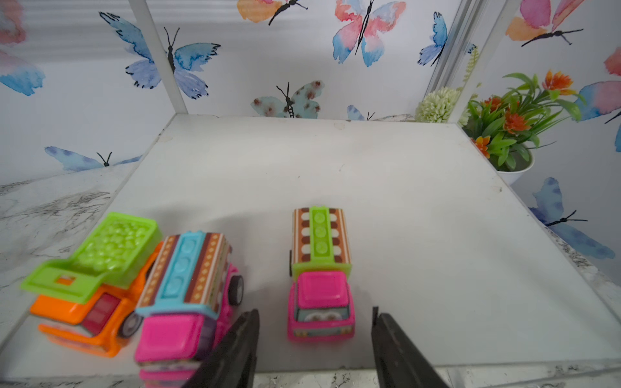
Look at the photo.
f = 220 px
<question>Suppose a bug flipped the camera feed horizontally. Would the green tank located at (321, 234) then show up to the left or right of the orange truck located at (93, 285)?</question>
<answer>Left</answer>
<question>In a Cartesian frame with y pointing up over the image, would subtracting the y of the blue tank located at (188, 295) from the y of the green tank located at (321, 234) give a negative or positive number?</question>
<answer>Positive</answer>
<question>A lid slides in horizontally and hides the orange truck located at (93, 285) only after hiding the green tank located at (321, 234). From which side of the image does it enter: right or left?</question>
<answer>Right</answer>
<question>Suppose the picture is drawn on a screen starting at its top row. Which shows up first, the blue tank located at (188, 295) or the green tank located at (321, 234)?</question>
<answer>The green tank</answer>
